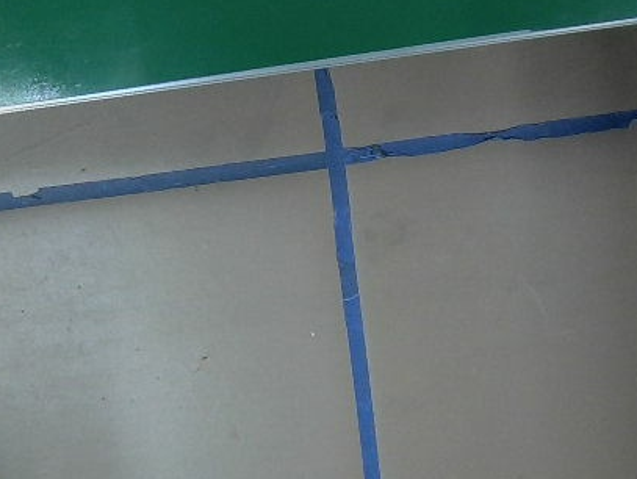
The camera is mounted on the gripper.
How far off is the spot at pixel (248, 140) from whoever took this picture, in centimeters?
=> Approximately 42.5 centimeters.
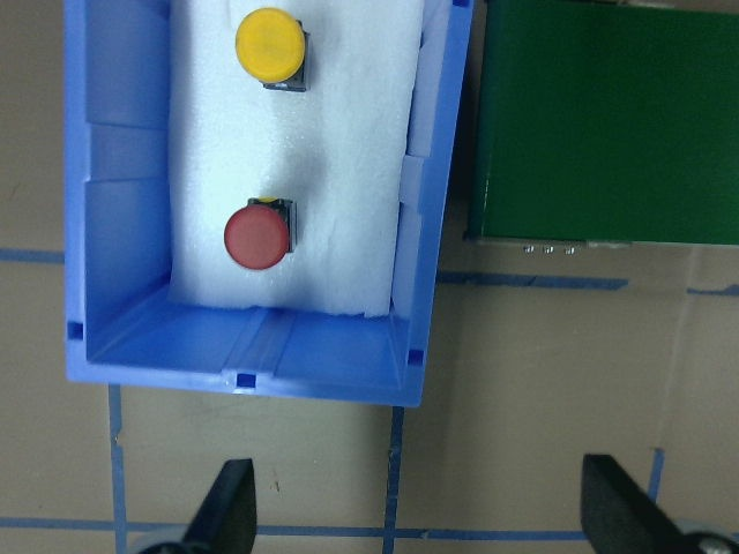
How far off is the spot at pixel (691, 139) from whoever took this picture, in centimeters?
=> Approximately 34.7 centimeters.
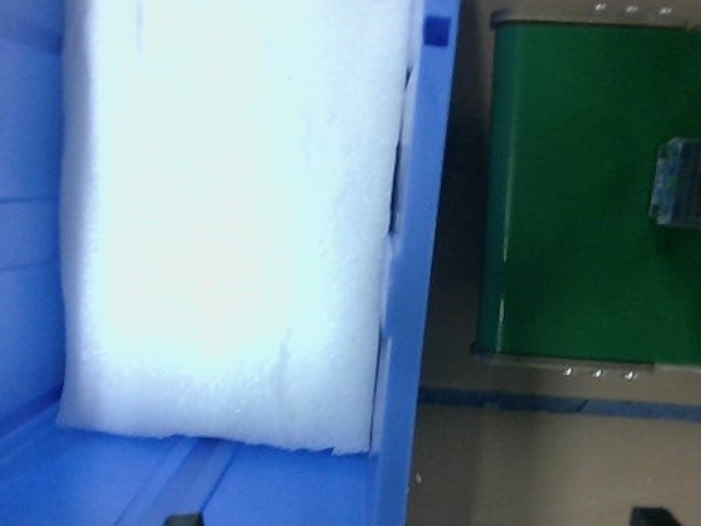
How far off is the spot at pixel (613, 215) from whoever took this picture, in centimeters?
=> Approximately 30.1 centimeters.
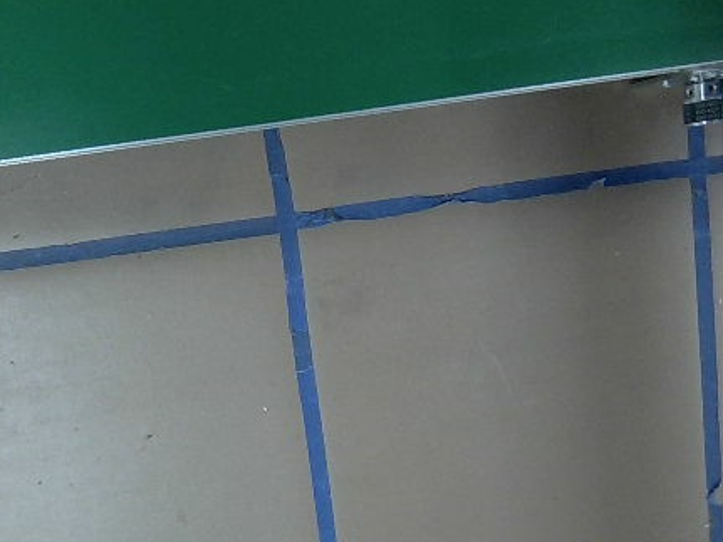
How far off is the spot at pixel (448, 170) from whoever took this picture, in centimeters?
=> Approximately 44.3 centimeters.
